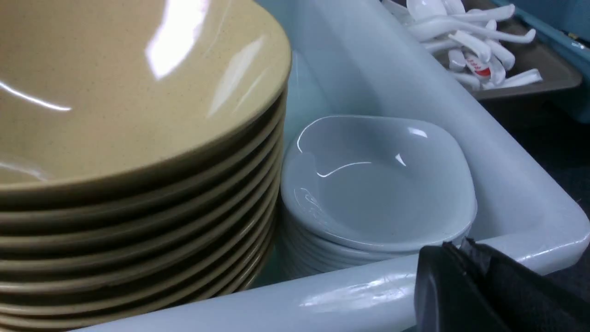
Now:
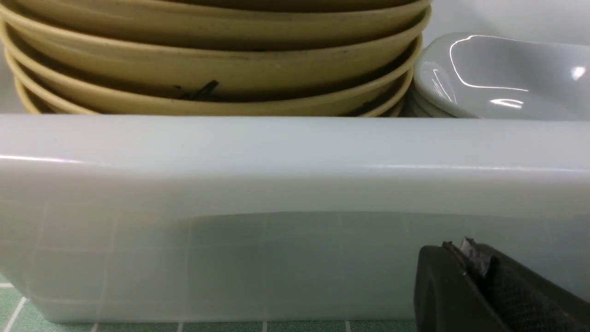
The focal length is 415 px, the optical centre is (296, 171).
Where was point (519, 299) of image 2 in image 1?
on the gripper
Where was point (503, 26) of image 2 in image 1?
[358, 75]
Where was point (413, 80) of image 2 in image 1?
[273, 194]
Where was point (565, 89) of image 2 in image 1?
[396, 160]
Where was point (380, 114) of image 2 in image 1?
[246, 245]
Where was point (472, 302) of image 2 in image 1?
on the gripper
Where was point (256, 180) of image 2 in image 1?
out of view
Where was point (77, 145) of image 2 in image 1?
out of view
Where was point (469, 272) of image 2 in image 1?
on the gripper
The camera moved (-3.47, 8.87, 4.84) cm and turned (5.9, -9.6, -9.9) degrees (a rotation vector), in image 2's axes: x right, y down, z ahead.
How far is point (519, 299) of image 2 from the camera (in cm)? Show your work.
In image 1: it moves with the camera, so can't triangulate
Depth by eye ≈ 8.9 cm
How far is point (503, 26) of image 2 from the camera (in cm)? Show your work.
In image 1: (358, 75)
Lens distortion: small
With the camera's turn undone = (358, 75) rotated by (-5.9, 9.6, 9.9) degrees = (442, 134)
Shift in y = 134 − 26 = 108 px
Pixels from centre = 134 − 171 = -37 px
Depth = (focal length × move down − pixels from centre × move ahead) ÷ shift = (415 × 8.87 − (-37) × 4.84) ÷ 108 = (3681.05 − (-179.08)) ÷ 108 = 3860.13 ÷ 108 = 35.7 cm
